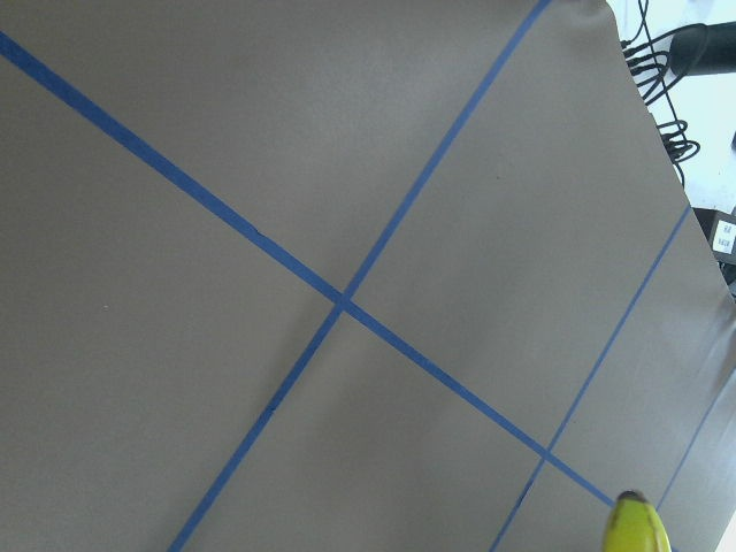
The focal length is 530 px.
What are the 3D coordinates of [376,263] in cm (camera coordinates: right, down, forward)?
(0.7, -1.2, 45.3)

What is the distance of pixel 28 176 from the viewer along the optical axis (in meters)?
0.300

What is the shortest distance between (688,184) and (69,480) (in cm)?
97.5

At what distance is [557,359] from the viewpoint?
0.637 metres

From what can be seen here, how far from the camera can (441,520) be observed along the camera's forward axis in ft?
1.906

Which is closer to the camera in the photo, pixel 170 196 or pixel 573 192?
pixel 170 196

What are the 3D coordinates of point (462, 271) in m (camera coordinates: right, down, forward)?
(0.092, -0.006, 0.515)

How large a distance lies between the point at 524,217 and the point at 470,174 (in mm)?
93

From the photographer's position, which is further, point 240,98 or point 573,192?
point 573,192

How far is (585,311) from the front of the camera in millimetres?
649

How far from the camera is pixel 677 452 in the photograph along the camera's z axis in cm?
90.5

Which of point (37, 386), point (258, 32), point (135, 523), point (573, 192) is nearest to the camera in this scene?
point (37, 386)

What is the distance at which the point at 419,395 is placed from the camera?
1.697ft

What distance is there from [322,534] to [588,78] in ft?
1.712

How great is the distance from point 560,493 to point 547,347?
0.233 metres

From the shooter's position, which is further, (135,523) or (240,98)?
(135,523)

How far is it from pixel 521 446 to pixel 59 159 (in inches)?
21.98

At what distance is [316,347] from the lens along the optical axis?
1.435ft

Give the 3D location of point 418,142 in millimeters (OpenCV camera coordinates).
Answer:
(42, -114, 448)

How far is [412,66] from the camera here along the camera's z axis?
42.8 centimetres

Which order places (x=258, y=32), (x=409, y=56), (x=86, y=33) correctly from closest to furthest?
(x=86, y=33)
(x=258, y=32)
(x=409, y=56)

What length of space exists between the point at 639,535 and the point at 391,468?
27.6cm

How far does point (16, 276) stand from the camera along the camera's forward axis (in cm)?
30.8
